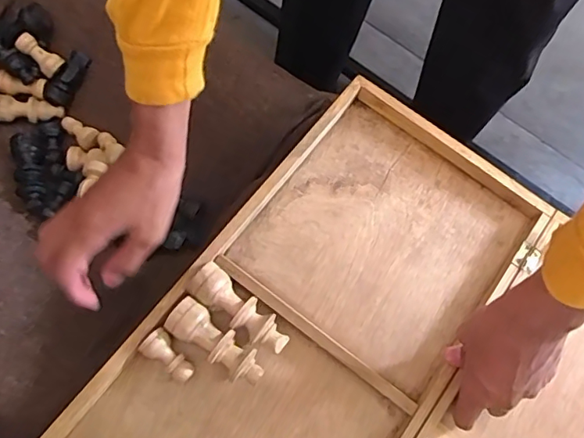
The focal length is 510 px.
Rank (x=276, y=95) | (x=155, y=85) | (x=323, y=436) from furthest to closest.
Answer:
1. (x=276, y=95)
2. (x=323, y=436)
3. (x=155, y=85)

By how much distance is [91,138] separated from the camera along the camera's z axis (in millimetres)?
622

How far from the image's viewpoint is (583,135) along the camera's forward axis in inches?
41.77

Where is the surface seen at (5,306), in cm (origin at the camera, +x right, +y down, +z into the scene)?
(-28.4, 8.6, 49.9)

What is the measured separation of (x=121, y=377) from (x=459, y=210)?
365 mm

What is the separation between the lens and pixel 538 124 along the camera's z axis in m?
1.05

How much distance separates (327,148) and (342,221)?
0.08m

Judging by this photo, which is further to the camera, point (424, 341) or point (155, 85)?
point (424, 341)

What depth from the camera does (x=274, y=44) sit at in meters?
0.90

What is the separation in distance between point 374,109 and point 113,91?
1.080 ft

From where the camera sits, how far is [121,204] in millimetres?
392

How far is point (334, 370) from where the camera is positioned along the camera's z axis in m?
0.46

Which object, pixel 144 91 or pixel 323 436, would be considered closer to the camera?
pixel 144 91

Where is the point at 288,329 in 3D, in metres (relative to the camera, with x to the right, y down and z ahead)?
(-0.003, 0.103, 0.469)

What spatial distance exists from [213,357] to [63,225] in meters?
0.16

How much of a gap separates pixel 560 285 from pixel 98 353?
0.41 m

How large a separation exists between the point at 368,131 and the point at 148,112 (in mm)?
259

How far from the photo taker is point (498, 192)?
0.54m

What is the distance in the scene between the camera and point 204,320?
0.44 meters

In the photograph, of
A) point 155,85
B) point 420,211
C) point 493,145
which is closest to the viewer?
point 155,85

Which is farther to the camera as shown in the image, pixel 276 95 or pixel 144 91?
pixel 276 95

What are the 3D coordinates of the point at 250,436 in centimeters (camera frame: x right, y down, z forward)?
(-3.6, 19.0, 44.0)

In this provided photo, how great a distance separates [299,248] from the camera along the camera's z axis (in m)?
0.49
